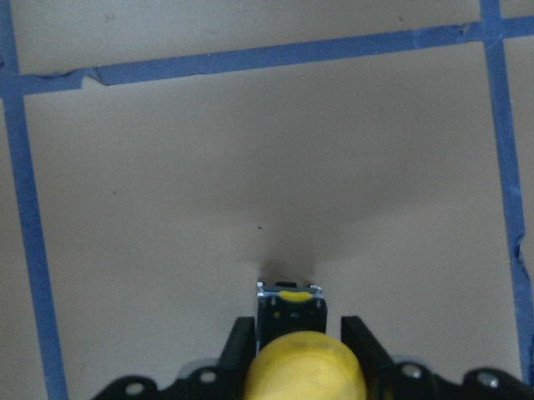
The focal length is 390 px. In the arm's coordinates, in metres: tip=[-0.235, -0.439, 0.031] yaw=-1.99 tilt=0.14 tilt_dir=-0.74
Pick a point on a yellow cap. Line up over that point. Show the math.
Yellow cap: at (303, 366)
Spot straight below the gripper: (297, 339)
Error right in the image ≈ -0.002 m
Error up in the image ≈ 0.005 m (measured in the arm's xy plane; from this camera angle, the point appears below the landing spot)
Image right, in the arm's axes = (cos(yaw), sin(yaw)) = (cos(-1.99), sin(-1.99)) = (-0.407, -0.913)
Image up, in the arm's axes = (-sin(yaw), cos(yaw)) = (0.913, -0.407)
Move = error right × image right + error up × image up = -0.002 × (-0.407, -0.913) + 0.005 × (0.913, -0.407) = (0.005, 0.000) m
Target = tip + move = (-0.235, -0.439) + (0.005, 0.000) = (-0.230, -0.439) m
Length of the move = √(0.005² + 0.000²) = 0.005 m
Lined up before moving (within 0.02 m)? 0.005 < 0.02, so yes
